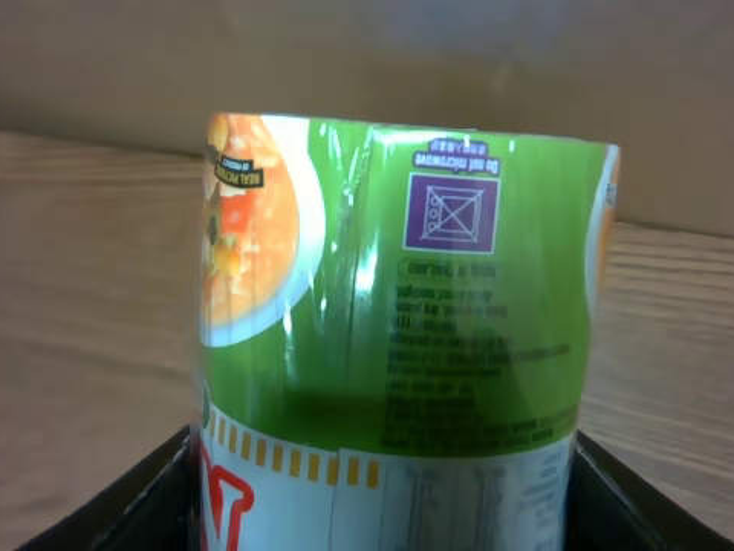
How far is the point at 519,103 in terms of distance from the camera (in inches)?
11.13

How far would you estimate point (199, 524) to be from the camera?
0.08 metres

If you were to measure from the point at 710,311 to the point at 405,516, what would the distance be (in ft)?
1.10

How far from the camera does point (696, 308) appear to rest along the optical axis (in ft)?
1.05

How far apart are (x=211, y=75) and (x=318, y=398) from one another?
0.30 meters

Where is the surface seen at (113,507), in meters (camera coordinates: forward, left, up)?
(0.065, 0.033, -0.030)

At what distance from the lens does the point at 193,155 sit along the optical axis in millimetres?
403

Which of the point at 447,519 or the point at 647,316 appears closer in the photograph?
the point at 447,519

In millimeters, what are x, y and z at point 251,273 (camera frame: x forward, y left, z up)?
(69, 16, 0)

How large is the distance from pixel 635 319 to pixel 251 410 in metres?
0.32

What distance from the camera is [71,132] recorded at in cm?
41.4

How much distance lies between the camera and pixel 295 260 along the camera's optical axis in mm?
66

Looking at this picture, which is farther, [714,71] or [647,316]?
[647,316]

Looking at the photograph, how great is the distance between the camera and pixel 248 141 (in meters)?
0.07

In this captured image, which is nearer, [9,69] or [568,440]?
[568,440]

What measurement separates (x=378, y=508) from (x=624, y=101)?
0.27 meters

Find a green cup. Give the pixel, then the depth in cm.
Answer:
(401, 306), 6.4 cm

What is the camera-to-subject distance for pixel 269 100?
0.33m
